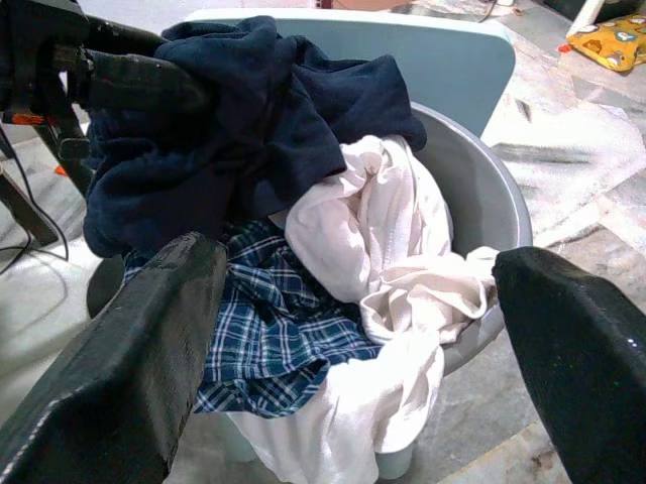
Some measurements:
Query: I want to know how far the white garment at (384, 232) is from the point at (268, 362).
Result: 134 mm
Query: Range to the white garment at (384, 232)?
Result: 321 mm
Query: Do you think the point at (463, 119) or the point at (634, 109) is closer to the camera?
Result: the point at (463, 119)
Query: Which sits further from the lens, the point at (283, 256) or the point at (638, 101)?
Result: the point at (638, 101)
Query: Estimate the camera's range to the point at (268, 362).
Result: 254 mm
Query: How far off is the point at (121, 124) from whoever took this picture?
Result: 249 mm
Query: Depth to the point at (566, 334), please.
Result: 72 mm
